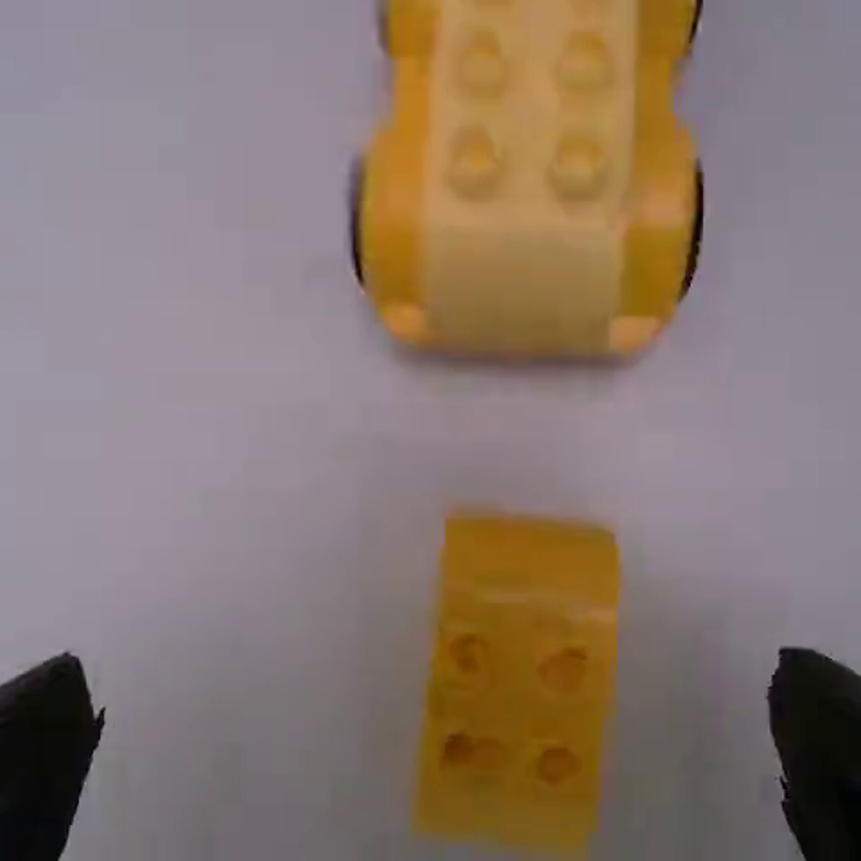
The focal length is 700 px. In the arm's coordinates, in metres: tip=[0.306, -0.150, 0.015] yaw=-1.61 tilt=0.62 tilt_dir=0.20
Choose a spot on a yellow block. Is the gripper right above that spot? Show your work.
Yellow block: pixel (519, 689)
Spot straight below the gripper: (459, 660)
Gap right in the picture ≈ 0.010 m
Gap up in the picture ≈ -0.005 m
Picture right, in the arm's axes = (cos(yaw), sin(yaw)) = (cos(-1.61), sin(-1.61)) = (-0.039, -0.999)
Picture up, in the arm's axes = (-sin(yaw), cos(yaw)) = (0.999, -0.039)
Move = gap right × picture right + gap up × picture up = 0.010 × (-0.039, -0.999) + (-0.005) × (0.999, -0.039) = (-0.005, -0.010) m
New position = tip + move = (0.306, -0.150) + (-0.005, -0.010) = (0.301, -0.160) m
Length of the move = √((-0.005)² + (-0.010)²) = 0.011 m
Lined up (within 0.02 m)? 0.011 < 0.02, so yes
